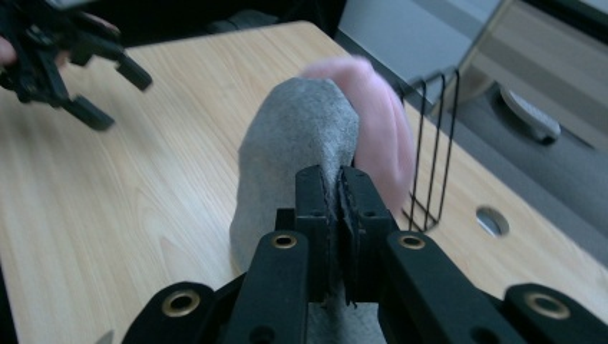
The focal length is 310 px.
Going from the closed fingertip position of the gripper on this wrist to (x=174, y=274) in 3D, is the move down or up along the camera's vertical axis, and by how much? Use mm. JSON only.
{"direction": "down", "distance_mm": 96}

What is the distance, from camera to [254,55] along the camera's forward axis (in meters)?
0.580

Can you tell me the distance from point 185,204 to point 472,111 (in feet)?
5.701

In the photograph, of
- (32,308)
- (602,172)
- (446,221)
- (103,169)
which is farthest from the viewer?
(602,172)

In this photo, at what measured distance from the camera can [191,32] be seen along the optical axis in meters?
1.714

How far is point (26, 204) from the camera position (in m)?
0.323

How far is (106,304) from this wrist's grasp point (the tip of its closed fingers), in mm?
277

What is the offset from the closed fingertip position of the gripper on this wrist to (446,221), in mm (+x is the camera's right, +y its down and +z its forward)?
(186, 61, 309)

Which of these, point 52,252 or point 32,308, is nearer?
point 32,308

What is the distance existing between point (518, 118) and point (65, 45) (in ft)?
6.672

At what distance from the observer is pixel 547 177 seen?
1463mm

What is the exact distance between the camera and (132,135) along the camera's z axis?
0.407 metres

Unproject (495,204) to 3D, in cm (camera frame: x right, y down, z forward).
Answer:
(28.5, 4.8, 46.0)

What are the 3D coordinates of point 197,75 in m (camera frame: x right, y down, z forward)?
(-0.174, -0.158, 0.510)

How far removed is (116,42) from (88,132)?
12.3 cm

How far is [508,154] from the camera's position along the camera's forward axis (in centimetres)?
151.5

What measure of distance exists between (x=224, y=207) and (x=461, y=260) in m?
0.299

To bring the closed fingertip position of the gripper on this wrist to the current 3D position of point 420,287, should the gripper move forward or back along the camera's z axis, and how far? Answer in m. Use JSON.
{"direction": "back", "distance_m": 0.059}

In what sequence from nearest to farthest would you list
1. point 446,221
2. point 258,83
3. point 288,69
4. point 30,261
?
point 30,261 < point 446,221 < point 258,83 < point 288,69

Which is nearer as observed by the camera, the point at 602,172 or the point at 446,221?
the point at 446,221

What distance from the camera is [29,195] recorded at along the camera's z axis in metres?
0.329

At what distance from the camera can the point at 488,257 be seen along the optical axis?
0.397 meters

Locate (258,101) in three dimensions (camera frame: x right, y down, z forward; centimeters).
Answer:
(-7.1, -11.3, 50.0)

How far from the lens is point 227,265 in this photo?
325 mm

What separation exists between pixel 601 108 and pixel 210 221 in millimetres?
1377

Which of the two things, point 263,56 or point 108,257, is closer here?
point 108,257

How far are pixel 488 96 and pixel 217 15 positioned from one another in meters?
1.634
